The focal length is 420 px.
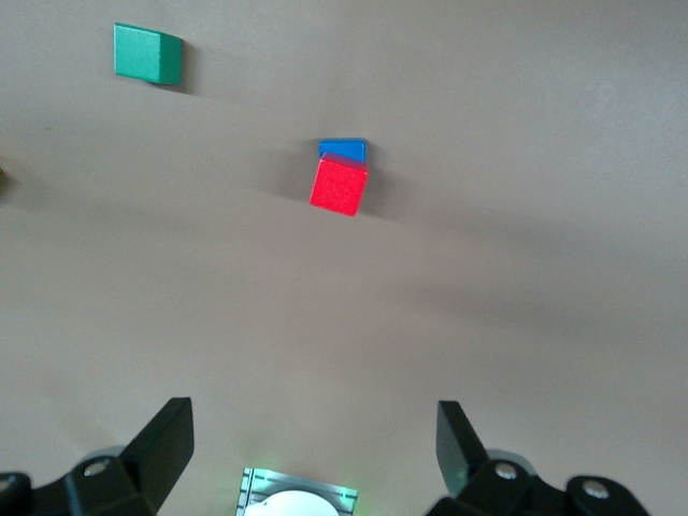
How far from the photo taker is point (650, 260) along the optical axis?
0.527 meters

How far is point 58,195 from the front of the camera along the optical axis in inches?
21.19

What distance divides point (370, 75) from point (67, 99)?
364 millimetres

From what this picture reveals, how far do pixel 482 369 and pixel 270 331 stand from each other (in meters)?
0.309

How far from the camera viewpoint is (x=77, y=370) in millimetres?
637

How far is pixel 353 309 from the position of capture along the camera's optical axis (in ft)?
1.883

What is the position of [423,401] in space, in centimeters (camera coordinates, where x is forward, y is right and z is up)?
(62.2, 11.4, -21.3)

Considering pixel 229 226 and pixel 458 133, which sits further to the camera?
pixel 229 226

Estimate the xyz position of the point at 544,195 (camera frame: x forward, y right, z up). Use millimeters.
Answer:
(505, 241, 79)

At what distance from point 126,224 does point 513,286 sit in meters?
0.519

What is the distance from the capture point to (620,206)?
0.506 meters

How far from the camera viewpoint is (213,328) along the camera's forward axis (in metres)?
0.597

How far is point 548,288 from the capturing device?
54.8cm

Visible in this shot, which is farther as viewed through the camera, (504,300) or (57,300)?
(57,300)

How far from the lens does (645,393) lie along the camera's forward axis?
59.7 centimetres

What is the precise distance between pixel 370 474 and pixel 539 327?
0.362 metres

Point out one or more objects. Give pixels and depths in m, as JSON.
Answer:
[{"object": "red block", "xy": [340, 186], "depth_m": 0.419}]

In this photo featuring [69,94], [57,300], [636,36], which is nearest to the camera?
[636,36]
